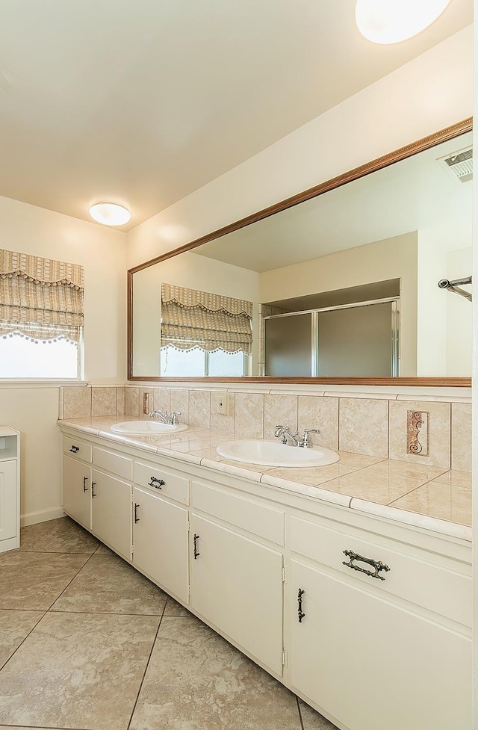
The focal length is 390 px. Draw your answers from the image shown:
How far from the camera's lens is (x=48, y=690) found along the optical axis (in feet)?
4.76

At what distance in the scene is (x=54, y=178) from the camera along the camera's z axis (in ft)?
8.39

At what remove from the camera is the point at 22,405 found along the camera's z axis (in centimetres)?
291

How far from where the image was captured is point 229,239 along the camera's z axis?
8.00ft

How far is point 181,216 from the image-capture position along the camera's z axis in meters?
2.88

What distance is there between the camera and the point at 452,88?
148cm

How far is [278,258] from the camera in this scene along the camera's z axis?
218 cm

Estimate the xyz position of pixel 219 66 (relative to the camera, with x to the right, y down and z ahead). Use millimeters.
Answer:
(-83, -1256, 1655)

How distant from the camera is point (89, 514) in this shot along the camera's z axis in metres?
2.66

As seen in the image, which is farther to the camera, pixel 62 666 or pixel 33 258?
pixel 33 258

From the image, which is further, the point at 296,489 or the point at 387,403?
the point at 387,403

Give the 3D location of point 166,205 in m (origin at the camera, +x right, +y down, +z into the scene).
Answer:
(-0.55, -1.20, 2.97)

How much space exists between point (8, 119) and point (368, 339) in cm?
208

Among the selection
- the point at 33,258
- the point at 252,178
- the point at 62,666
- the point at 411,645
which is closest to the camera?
the point at 411,645

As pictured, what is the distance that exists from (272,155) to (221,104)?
0.42m

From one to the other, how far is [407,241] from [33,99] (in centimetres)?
182

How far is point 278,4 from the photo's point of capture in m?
1.39

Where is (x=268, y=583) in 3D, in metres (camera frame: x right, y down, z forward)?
(0.11, 0.78, 1.41)

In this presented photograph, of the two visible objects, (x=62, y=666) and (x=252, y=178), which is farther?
(x=252, y=178)

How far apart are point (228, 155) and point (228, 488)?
1852 mm

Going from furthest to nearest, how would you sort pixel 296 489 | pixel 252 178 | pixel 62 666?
pixel 252 178, pixel 62 666, pixel 296 489

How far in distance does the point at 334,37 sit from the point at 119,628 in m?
2.63

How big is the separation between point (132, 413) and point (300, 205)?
2188 millimetres
